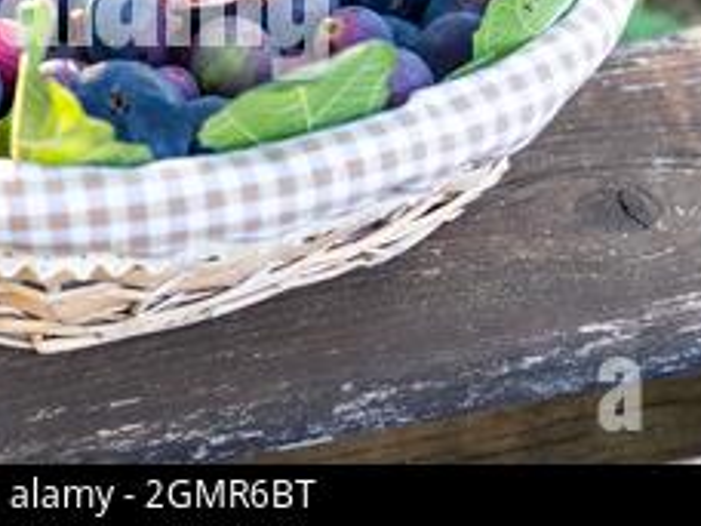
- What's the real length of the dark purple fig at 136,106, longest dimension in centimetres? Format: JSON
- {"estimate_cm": 4.8}
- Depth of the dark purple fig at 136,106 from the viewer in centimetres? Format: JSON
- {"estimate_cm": 96.2}
